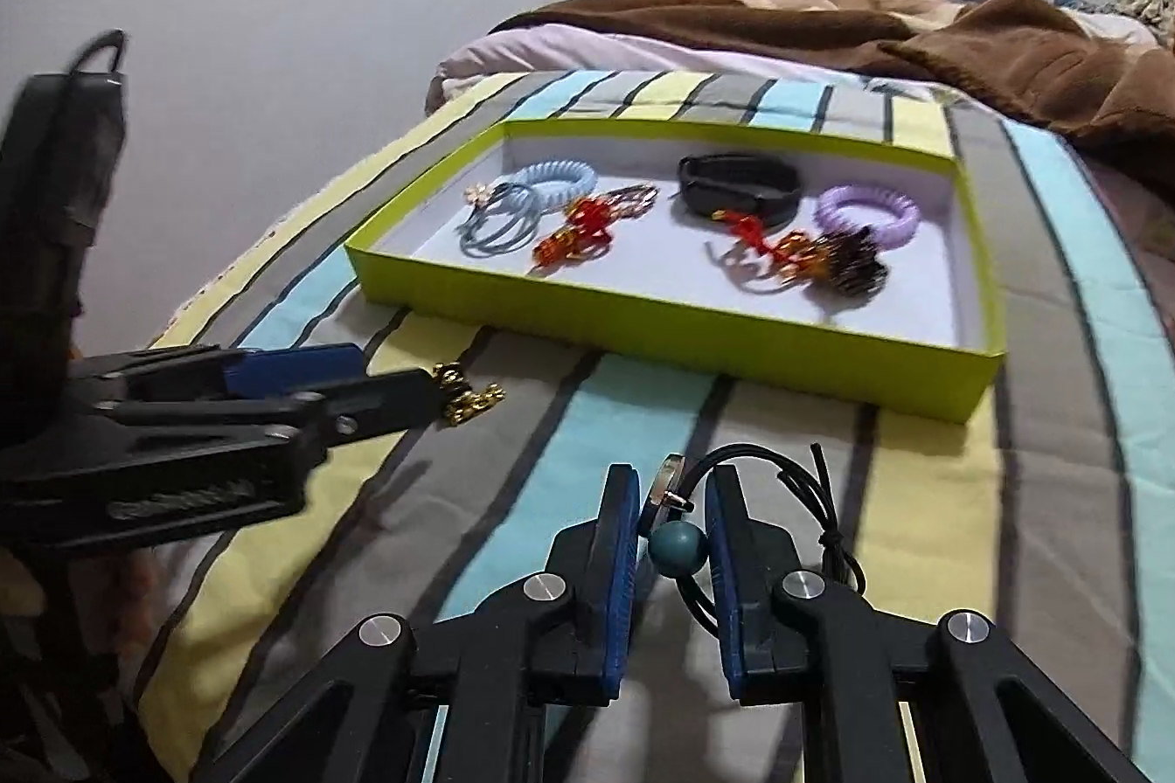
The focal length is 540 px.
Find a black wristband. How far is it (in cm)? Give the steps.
Location: (760, 197)
Edges: (678, 175), (801, 197)
Apparent span = √((801 - 678)² + (197 - 175)²) = 125 px
True span ≈ 6.1 cm
Distance from the camera = focal length · true span / apparent span = 540 · 6.1 / 125 = 26.4 cm
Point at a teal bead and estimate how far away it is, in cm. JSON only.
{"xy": [677, 548], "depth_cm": 11.0}
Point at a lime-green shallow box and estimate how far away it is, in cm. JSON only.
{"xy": [740, 315], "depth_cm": 16.6}
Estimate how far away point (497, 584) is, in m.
0.139
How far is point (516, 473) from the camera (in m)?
0.168
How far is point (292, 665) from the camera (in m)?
0.114
